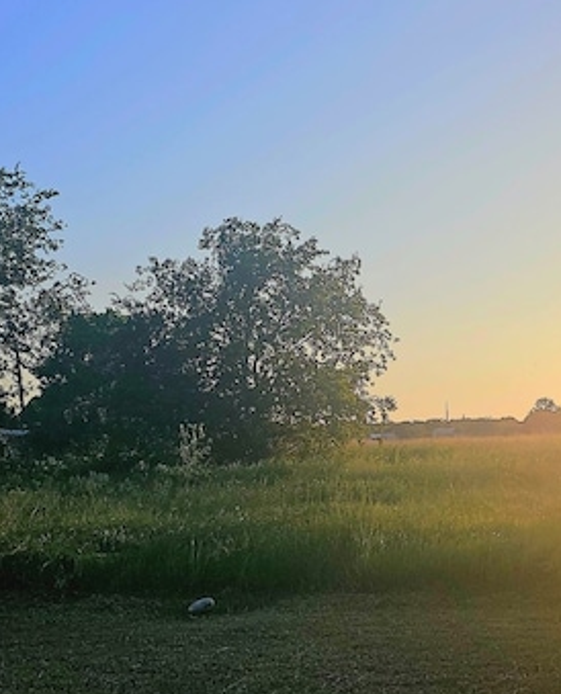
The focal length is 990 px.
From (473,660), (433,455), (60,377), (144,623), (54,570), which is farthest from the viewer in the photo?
(60,377)

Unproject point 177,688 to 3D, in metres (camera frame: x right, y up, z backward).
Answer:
(-0.52, -1.69, -4.80)

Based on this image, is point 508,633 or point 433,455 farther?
point 433,455

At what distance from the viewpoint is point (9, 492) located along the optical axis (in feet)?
47.4

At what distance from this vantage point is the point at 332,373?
997 inches

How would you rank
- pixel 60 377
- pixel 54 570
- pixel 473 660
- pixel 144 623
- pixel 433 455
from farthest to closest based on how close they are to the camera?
pixel 60 377, pixel 433 455, pixel 54 570, pixel 144 623, pixel 473 660

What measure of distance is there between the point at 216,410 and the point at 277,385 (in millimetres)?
1649

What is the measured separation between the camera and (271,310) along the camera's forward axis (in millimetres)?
25865

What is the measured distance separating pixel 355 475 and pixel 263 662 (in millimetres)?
11788

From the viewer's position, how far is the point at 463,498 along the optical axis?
12.2 meters

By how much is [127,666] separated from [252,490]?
26.5 ft

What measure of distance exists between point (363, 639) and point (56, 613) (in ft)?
8.31

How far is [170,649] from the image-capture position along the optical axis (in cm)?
573

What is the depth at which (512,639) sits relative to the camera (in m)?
5.53

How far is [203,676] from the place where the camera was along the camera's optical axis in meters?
5.00

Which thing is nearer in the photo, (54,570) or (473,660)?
(473,660)

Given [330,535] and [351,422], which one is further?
[351,422]

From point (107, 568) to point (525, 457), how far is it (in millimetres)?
15801

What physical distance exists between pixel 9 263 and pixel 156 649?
17.9m

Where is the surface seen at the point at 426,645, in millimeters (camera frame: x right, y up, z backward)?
(830, -1716, -5466)

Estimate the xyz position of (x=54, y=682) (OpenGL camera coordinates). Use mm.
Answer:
(-1168, -1730, -5080)

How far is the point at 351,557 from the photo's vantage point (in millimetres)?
7842

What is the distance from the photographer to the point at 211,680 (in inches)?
193
